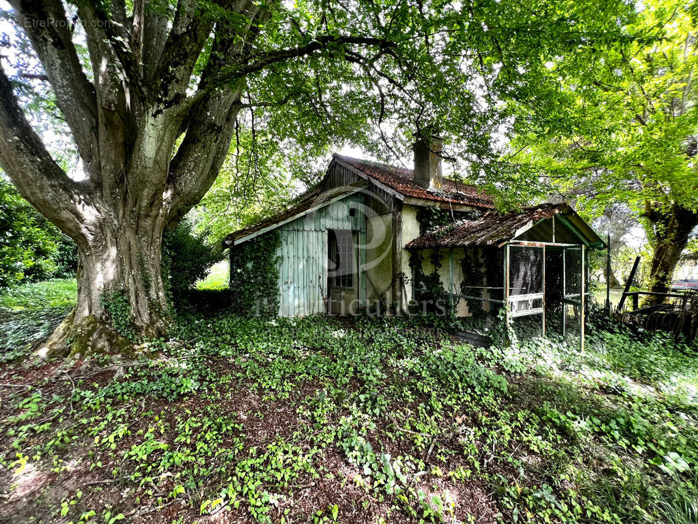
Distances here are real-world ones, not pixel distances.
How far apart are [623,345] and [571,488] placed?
646cm

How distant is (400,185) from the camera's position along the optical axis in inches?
319

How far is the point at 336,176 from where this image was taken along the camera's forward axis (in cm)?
1053

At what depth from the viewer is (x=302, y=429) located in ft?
9.92

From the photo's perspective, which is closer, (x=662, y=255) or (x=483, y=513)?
(x=483, y=513)

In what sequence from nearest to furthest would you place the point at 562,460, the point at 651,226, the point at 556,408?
1. the point at 562,460
2. the point at 556,408
3. the point at 651,226

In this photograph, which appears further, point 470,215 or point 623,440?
point 470,215

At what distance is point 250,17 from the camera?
189 inches

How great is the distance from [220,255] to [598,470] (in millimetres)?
10950

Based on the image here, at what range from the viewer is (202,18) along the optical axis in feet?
12.3

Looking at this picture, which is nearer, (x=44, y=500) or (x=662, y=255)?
(x=44, y=500)

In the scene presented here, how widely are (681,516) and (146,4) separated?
9.34 m

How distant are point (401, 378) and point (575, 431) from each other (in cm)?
223

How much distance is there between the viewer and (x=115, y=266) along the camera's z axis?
4.34 meters

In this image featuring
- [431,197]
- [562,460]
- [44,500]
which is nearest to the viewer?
[44,500]

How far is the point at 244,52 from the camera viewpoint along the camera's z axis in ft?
15.8

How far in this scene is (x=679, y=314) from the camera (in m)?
7.07

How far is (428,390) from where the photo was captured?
3.95m

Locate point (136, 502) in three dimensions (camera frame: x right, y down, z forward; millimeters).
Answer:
(-1727, 1951, 2127)

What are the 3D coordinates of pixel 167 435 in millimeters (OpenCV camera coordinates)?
(-1927, 1844, 2775)

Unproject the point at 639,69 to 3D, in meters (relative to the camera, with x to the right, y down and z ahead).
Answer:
(8.42, -5.59, 7.59)

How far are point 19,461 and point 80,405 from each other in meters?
0.74

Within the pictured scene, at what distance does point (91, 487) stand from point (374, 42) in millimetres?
6667
